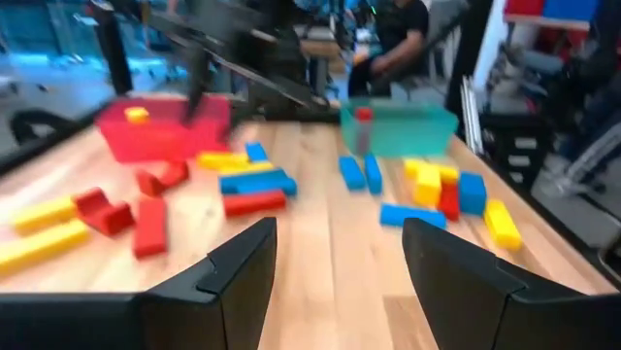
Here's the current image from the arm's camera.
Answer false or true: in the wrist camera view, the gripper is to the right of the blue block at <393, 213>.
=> false
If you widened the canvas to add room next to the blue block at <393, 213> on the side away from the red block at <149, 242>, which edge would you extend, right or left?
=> right
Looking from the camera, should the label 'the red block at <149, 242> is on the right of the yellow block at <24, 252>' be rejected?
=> no
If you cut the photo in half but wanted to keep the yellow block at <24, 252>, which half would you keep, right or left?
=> left
